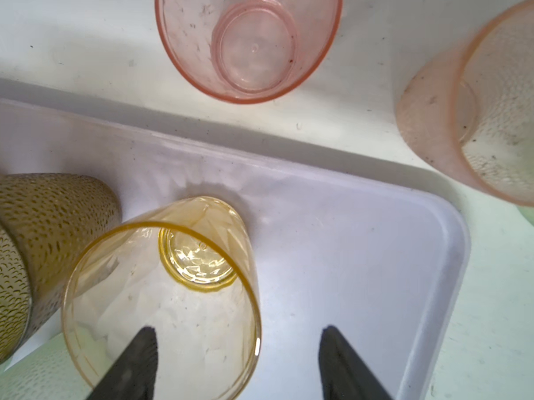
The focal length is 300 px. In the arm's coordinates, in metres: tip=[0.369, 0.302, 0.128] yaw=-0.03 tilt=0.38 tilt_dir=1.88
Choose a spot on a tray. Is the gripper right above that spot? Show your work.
Tray: pixel (360, 245)
Going straight down, the gripper lands at: (261, 234)
Offset right in the picture ≈ 0.065 m
Offset up in the picture ≈ -0.004 m
Picture right, in the arm's axes = (cos(yaw), sin(yaw)) = (cos(-0.03), sin(-0.03)) = (1.000, -0.030)
Picture up, in the arm's axes = (-sin(yaw), cos(yaw)) = (0.030, 1.000)
Move = offset right * picture right + offset up * picture up = 0.065 * (1.000, -0.030) + (-0.004) * (0.030, 1.000) = (0.065, -0.006) m
Goal = tip + move = (0.369, 0.302) + (0.065, -0.006) = (0.434, 0.296) m
Length of the move = sqrt(0.065^2 + (-0.006)^2) = 0.065 m
Lined up (within 0.02 m)? 0.065 >= 0.02, so no
